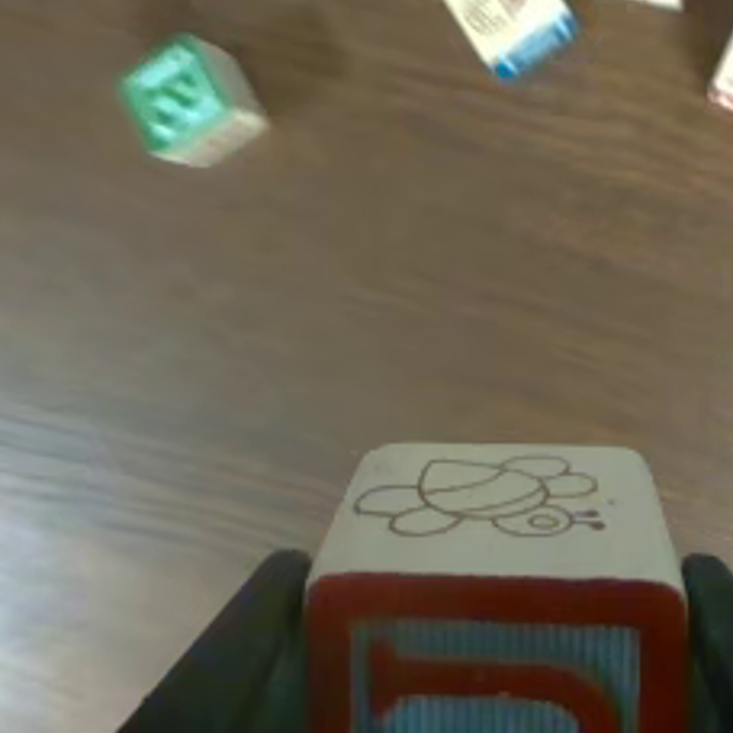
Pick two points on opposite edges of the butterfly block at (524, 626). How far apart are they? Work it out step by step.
Real size ≈ 2.7 cm
Opposite edges: (307, 626), (686, 626)
Size in the image = 686 - 307 = 379 px
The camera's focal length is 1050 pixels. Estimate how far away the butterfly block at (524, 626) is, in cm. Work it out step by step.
Distance from the camera = focal length * real size / size in the image = 1050 * 2.7 / 379 = 7.5 cm
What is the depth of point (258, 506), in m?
0.359
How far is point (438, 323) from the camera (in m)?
0.351
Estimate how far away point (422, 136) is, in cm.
35.3
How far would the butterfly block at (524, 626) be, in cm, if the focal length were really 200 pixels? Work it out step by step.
Distance from the camera = focal length * real size / size in the image = 200 * 2.7 / 379 = 1.4 cm
